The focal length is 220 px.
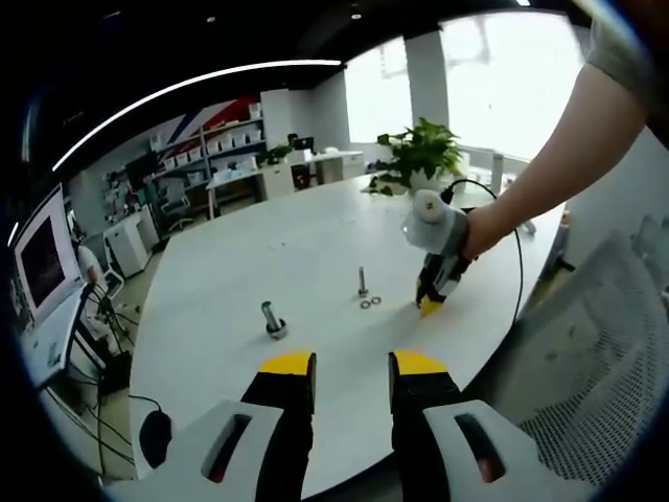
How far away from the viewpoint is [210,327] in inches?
14.42

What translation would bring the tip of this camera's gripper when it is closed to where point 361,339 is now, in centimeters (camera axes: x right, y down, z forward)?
(2.1, 8.0, 21.0)

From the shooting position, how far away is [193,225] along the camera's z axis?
350.6cm

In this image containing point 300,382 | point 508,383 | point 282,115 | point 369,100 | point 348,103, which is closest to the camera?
point 300,382

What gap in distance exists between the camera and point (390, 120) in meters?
3.068

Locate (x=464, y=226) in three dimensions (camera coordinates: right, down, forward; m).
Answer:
(0.151, -0.039, 0.261)

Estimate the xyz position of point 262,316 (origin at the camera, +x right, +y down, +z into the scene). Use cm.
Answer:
(-16.6, 11.5, 39.3)

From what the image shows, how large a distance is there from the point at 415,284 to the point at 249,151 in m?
5.369

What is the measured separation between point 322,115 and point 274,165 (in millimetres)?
2736

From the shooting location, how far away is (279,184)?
2.850 meters

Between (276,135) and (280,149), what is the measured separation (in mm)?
2227

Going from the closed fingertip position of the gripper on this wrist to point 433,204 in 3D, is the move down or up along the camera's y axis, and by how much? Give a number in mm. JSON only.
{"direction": "up", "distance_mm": 112}

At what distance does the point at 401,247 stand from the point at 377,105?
11.909 feet

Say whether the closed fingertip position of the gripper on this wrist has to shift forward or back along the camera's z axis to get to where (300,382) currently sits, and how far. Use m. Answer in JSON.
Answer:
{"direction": "back", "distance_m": 0.046}

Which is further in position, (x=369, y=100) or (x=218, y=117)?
(x=218, y=117)

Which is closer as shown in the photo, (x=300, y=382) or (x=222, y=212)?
(x=300, y=382)

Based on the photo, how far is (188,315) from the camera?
0.396 metres

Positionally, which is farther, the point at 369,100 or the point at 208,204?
the point at 208,204

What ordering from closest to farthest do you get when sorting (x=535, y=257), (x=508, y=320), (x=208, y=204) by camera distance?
(x=508, y=320), (x=535, y=257), (x=208, y=204)

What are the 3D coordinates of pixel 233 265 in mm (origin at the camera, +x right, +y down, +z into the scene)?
(-328, 24, 569)

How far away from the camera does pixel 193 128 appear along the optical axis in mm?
3705

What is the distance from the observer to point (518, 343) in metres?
0.269

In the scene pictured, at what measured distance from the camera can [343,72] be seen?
341.8 centimetres

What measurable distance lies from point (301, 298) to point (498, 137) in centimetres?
248.3

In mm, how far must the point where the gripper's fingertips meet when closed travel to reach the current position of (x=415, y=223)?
188

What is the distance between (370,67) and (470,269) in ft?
13.509

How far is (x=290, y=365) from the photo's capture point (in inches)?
3.51
